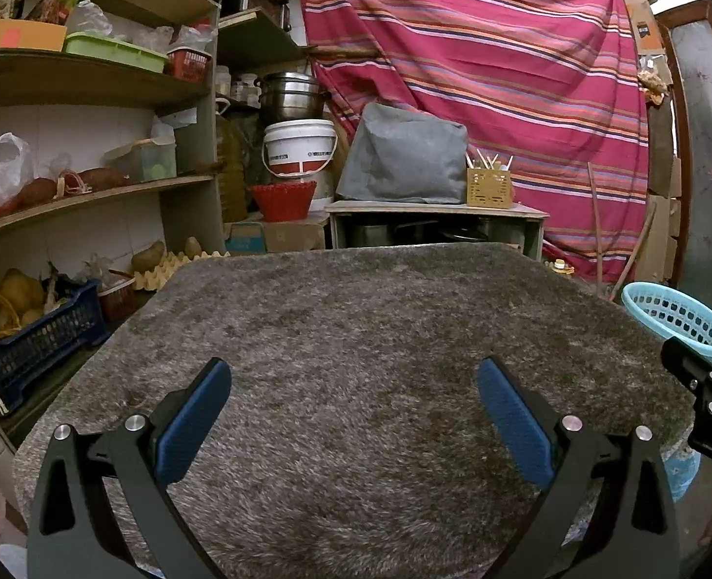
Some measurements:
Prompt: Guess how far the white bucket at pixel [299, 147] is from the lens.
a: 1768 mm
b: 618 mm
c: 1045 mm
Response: c

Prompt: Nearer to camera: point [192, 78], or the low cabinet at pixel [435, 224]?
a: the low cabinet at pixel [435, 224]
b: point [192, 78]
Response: b

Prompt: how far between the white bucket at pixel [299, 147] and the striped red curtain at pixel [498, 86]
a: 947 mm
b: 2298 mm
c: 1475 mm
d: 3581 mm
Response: a

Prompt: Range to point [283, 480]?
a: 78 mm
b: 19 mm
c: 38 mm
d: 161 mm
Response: d

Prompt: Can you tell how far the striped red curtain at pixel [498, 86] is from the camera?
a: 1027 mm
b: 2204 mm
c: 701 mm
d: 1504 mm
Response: a

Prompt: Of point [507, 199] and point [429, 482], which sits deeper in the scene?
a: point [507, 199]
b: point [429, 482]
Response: a

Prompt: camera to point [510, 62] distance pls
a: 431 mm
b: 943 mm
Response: b

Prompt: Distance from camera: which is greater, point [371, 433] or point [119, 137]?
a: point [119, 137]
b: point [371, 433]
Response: a

